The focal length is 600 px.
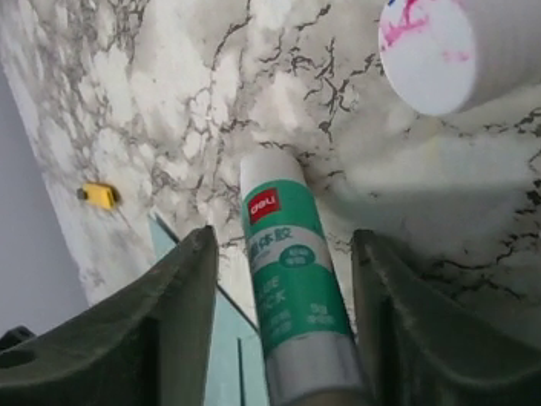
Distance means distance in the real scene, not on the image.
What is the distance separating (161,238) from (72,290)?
0.512 metres

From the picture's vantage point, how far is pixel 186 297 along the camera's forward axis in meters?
0.109

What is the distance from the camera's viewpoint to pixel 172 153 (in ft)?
0.863

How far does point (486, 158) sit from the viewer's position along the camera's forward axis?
106 millimetres

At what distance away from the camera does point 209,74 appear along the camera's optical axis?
201 mm

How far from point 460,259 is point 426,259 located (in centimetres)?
1.1

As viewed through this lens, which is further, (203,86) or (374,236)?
(203,86)

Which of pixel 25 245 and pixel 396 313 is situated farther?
pixel 25 245

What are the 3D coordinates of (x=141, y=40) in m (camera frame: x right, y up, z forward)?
(-0.053, 0.068, 0.250)

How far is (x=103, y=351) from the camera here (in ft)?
0.265

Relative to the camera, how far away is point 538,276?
10.5 centimetres

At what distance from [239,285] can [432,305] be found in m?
0.157

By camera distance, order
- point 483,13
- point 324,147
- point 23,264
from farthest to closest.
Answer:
1. point 23,264
2. point 324,147
3. point 483,13

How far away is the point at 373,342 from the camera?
4.09 inches

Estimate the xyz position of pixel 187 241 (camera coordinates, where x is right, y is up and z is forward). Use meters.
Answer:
(-0.019, -0.009, 0.140)

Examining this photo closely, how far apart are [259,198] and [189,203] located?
11.9cm

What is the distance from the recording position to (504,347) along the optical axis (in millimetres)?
76

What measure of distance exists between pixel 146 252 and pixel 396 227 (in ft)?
0.845

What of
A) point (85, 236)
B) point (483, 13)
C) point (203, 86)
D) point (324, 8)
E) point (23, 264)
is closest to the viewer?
point (483, 13)

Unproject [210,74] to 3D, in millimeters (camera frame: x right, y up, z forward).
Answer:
(-20, 43, 200)

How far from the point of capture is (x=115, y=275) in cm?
49.9

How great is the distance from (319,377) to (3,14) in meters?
0.569

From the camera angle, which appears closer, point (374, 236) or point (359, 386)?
point (359, 386)
